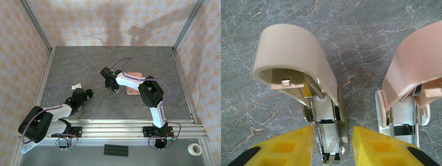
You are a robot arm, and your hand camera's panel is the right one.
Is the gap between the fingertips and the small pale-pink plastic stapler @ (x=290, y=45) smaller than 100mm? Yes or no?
Yes.
